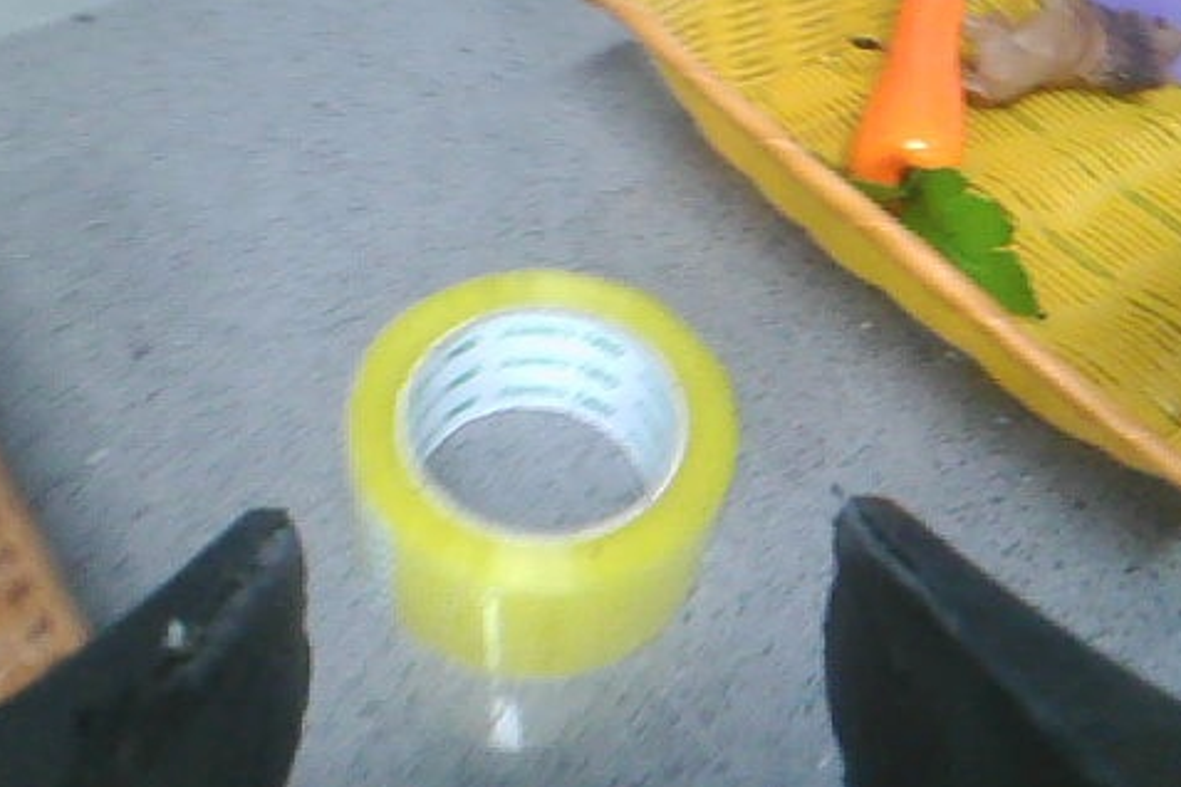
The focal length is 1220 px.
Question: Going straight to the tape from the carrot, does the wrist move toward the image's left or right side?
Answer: left

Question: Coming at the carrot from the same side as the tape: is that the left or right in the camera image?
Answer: left

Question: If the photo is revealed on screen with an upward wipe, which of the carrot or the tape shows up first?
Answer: the tape

